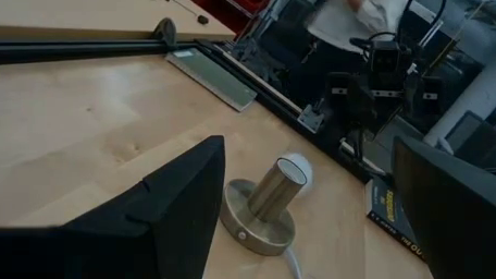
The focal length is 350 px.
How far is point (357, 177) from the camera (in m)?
0.736
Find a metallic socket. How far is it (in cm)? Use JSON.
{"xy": [255, 215], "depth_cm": 38.6}
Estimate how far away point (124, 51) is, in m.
0.550
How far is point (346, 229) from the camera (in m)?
0.515
